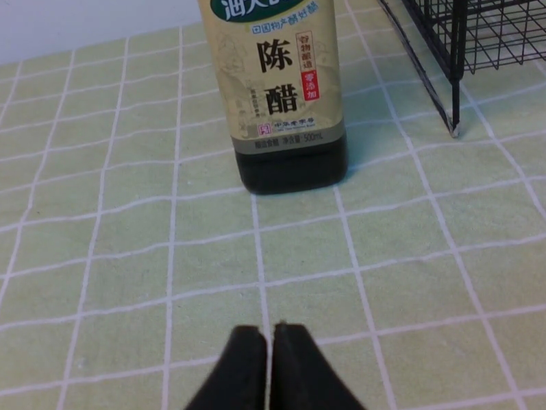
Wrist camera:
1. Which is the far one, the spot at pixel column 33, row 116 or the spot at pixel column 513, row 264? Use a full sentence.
Given the spot at pixel column 33, row 116 and the spot at pixel column 513, row 264, the farther one from the lens is the spot at pixel column 33, row 116.
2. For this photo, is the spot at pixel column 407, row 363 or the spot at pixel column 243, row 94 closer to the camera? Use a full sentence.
Looking at the spot at pixel column 407, row 363 and the spot at pixel column 243, row 94, what sits nearer the lens is the spot at pixel column 407, row 363.
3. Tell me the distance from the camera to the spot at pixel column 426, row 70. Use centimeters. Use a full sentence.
The distance from the camera to the spot at pixel column 426, row 70 is 45.0 cm.
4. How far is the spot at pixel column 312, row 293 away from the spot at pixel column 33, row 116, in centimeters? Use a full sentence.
Between the spot at pixel column 312, row 293 and the spot at pixel column 33, row 116, the distance is 29.9 cm.
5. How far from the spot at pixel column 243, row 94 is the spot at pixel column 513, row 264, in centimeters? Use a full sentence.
The segment joining the spot at pixel column 513, row 264 and the spot at pixel column 243, row 94 has a length of 16.1 cm.
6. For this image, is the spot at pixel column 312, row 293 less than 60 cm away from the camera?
yep
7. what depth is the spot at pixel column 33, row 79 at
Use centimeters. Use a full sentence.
The range from the camera to the spot at pixel column 33, row 79 is 53.9 cm.
